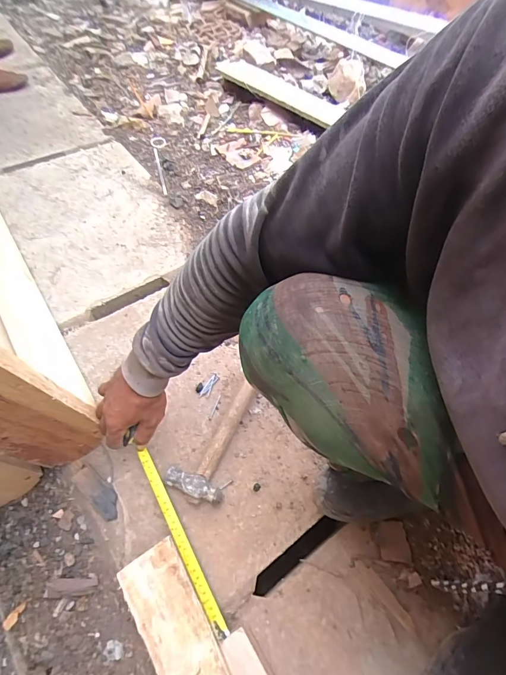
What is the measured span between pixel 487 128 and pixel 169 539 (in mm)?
557

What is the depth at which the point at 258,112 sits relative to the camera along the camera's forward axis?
4.040 ft

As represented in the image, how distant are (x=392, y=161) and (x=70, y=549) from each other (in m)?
0.671

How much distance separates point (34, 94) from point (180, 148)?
0.566 meters

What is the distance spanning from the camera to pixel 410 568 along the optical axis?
0.563 metres

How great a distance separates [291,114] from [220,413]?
101.3 centimetres

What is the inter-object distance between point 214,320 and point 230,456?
312 millimetres

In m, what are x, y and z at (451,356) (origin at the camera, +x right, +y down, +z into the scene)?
(0.135, 0.013, 0.248)

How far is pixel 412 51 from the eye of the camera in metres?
1.215

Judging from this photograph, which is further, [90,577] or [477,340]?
[90,577]

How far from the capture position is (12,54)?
1.360 metres

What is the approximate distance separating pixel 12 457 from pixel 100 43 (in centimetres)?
156.8

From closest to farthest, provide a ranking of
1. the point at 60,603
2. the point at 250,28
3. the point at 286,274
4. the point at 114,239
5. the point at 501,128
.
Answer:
the point at 501,128
the point at 286,274
the point at 60,603
the point at 114,239
the point at 250,28

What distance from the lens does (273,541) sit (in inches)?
22.68

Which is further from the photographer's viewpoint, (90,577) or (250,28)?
(250,28)

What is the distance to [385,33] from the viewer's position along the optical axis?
1.407 meters

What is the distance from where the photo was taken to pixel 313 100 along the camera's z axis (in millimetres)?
1292

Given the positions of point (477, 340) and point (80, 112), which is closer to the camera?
point (477, 340)

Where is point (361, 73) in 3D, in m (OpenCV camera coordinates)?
(0.384, -0.931, 1.282)

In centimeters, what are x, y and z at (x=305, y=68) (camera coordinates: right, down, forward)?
(21.2, -108.7, 146.6)

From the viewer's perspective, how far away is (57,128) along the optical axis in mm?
1129

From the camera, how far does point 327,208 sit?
0.935ft

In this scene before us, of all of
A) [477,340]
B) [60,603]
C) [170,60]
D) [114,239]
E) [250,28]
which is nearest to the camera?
[477,340]
